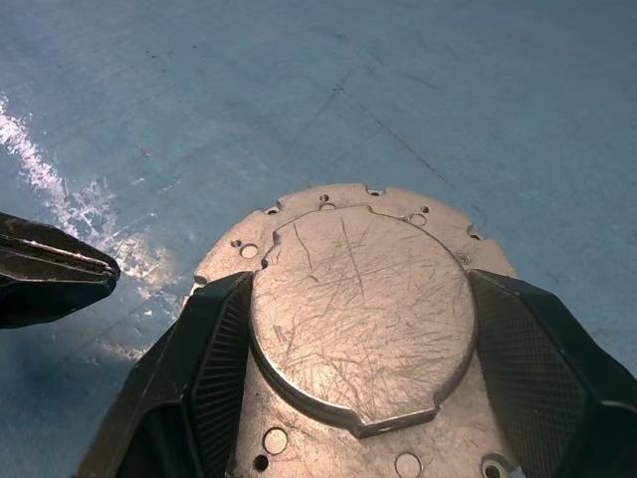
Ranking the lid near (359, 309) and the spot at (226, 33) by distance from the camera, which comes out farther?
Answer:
The spot at (226, 33)
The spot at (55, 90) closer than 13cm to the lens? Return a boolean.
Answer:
False
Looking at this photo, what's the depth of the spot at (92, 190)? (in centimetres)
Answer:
18.3cm
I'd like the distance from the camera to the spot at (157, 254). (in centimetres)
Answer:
16.2cm
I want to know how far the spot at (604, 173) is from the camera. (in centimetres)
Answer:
20.0cm
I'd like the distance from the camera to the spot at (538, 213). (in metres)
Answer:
0.184m
